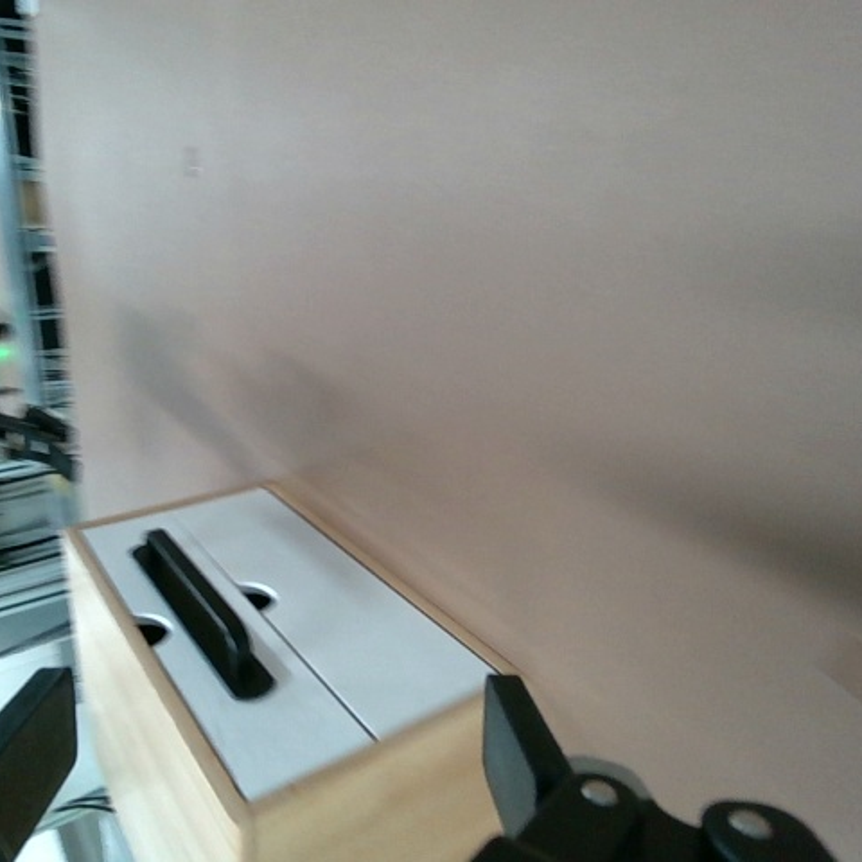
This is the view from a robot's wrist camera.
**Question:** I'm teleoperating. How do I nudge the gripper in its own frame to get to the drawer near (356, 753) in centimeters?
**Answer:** 2.6 to the right, 13.9 down and 19.9 forward

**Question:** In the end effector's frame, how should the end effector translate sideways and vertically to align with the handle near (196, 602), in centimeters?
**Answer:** 7.9 to the left and 9.2 down

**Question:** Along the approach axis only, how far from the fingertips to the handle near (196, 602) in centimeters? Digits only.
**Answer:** 30.5

